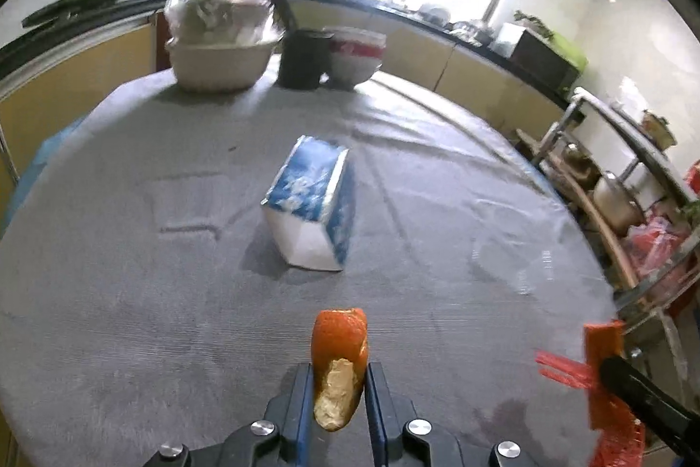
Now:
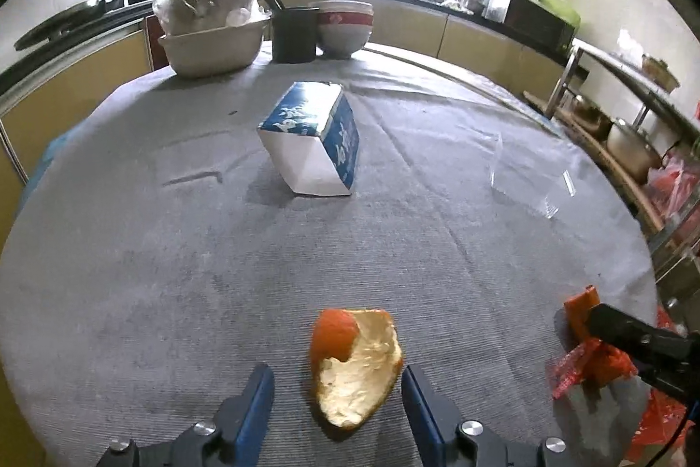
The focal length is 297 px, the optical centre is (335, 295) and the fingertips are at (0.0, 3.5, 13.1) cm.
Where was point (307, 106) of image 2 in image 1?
[312, 178]
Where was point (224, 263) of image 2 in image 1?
[222, 336]
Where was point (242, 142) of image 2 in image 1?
[241, 190]
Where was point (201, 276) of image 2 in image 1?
[201, 347]
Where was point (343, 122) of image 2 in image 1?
[345, 200]
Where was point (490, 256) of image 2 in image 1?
[463, 339]
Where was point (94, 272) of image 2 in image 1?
[90, 319]
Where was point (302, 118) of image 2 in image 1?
[306, 196]
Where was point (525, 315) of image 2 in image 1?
[486, 396]
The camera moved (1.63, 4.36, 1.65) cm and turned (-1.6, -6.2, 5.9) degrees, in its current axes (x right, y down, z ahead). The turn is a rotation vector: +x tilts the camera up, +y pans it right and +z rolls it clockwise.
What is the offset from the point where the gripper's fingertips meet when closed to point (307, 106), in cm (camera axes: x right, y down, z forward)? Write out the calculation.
In image 1: (312, 178)
Lens distortion: too large to triangulate
Depth ≈ 16.9 cm
Right of the camera ≈ -1.8 cm
Down from the camera ≈ -12.6 cm
Offset = (right, down, depth) - fingertips = (-1.8, -12.6, 16.9) - (0.0, 3.5, 13.1) = (-1.8, -16.1, 3.8) cm
Between the fingers? no
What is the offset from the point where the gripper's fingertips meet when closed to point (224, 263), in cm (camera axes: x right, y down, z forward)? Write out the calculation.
In image 1: (222, 336)
Lens distortion: small
Without the rotation = (222, 336) rotated by (1.6, 6.2, -5.9) degrees = (262, 336)
Disparity in y = 336 - 263 = 73 px
Pixels from centre = 336 - 295 = 41 px
Depth = (focal length × move down - pixels from centre × move ahead) / disparity = (297 × 4.36 - 41 × 1.65) / 73 = (1294.92 - 67.65) / 73 = 1227.27 / 73 = 16.8 cm
Right of the camera ≈ -6.6 cm
Down from the camera ≈ -1.9 cm
Offset = (right, down, depth) - fingertips = (-6.6, -1.9, 16.8) - (0.0, 3.5, 13.1) = (-6.6, -5.4, 3.7) cm
Between the fingers? no
